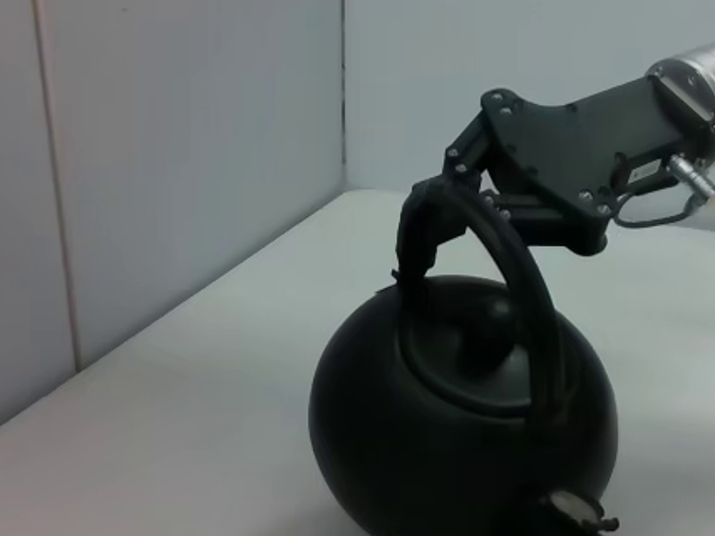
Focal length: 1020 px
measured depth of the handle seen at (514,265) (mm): 358
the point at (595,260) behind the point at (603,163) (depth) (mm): 396
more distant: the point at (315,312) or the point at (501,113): point at (315,312)
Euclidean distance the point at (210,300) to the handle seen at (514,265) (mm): 415
